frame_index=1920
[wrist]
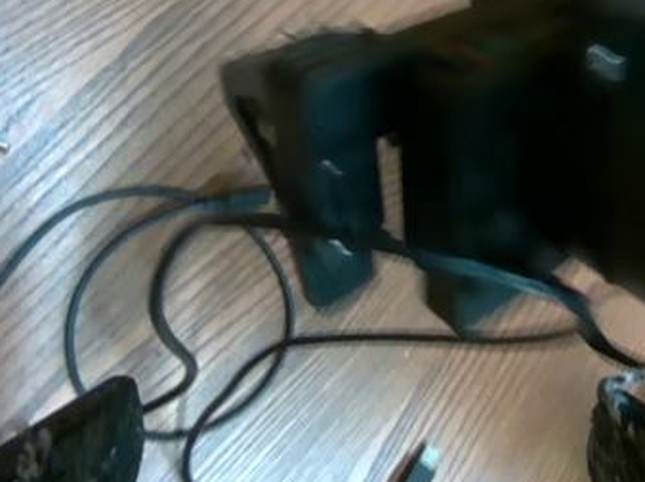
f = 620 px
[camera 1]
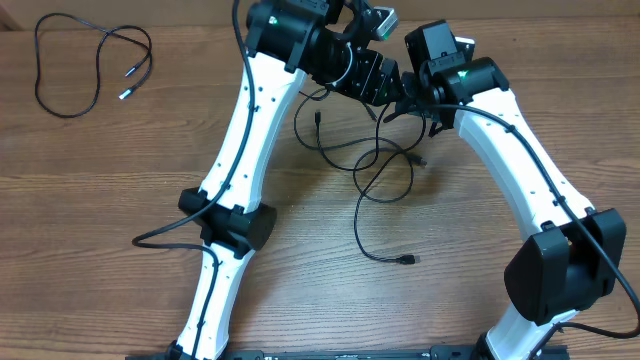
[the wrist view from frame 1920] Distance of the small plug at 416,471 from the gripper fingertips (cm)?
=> 34.7 centimeters
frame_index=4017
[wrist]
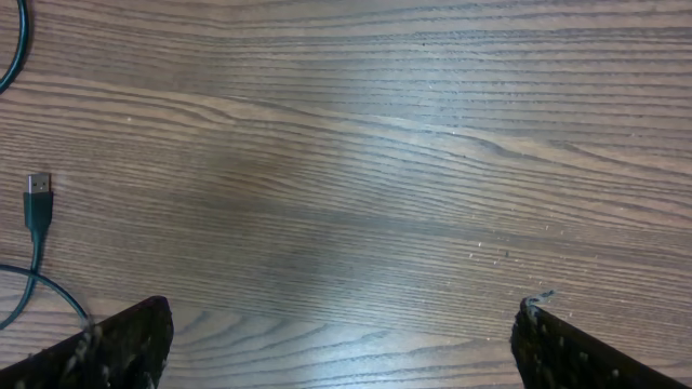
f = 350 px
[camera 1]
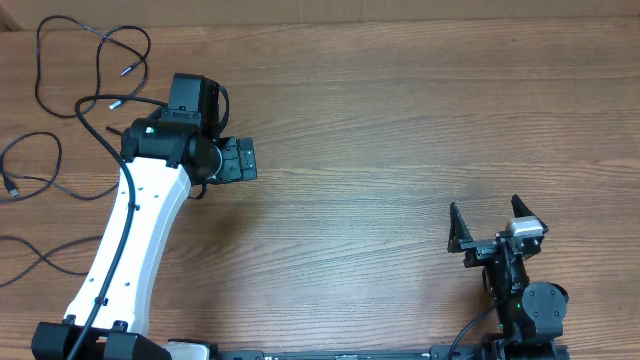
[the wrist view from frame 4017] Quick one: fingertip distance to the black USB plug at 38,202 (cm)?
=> 26.7 centimeters
